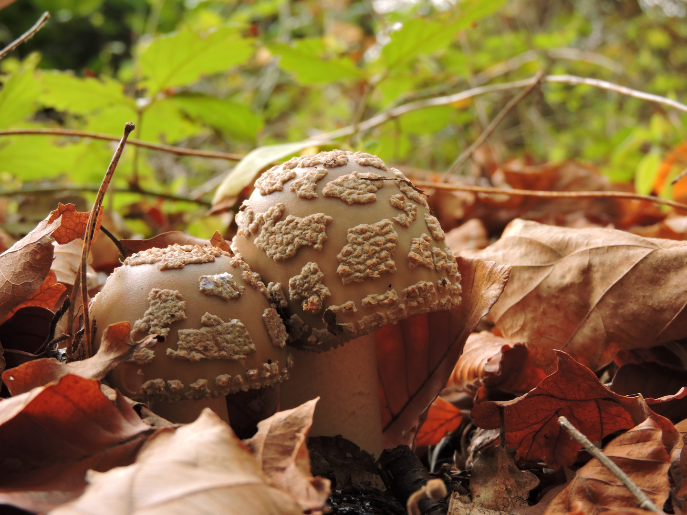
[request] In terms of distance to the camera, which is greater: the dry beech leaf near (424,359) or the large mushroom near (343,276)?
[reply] From the camera's viewpoint, the farther of the dry beech leaf near (424,359) and the large mushroom near (343,276) is the dry beech leaf.
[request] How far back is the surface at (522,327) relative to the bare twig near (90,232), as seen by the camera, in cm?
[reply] The surface at (522,327) is farther from the camera than the bare twig near (90,232) by 4.4cm.
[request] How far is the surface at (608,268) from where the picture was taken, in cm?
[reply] The surface at (608,268) lies at roughly 20.9cm from the camera.
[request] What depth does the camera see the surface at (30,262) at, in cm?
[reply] The depth of the surface at (30,262) is 18.2cm.
